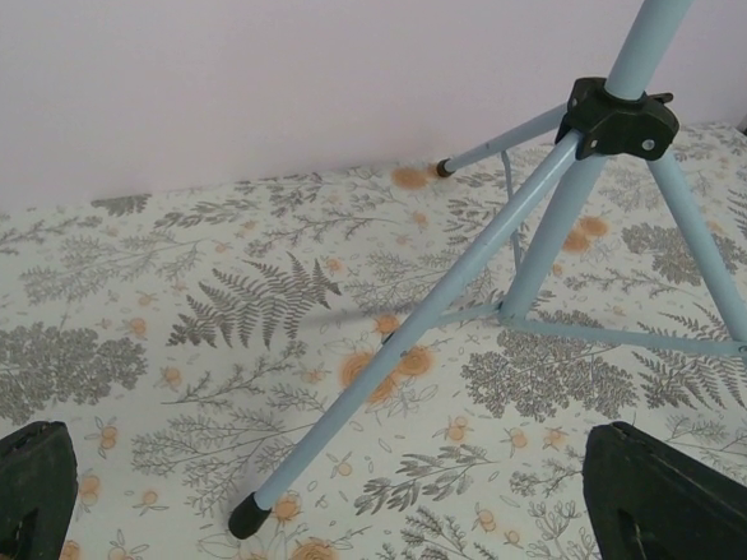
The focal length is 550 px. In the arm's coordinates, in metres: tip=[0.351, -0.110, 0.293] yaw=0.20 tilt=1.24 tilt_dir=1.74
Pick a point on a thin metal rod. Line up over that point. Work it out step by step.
Thin metal rod: pixel (556, 163)
Where the gripper would land: below the image
Error right in the image ≈ 0.126 m
Error up in the image ≈ 0.200 m
Image right, in the arm's axes = (cos(yaw), sin(yaw)) = (cos(0.20), sin(0.20)) = (0.980, 0.199)
Image up, in the arm's axes = (-sin(yaw), cos(yaw)) = (-0.199, 0.980)
Move = error right × image right + error up × image up = 0.126 × (0.980, 0.199) + 0.200 × (-0.199, 0.980) = (0.084, 0.221) m
New position = tip + move = (0.351, -0.110) + (0.084, 0.221) = (0.435, 0.111) m
Distance to move = √(0.084² + 0.221²) = 0.236 m
Lined up to begin with (within 0.02 m)? 0.236 ≥ 0.02, so no
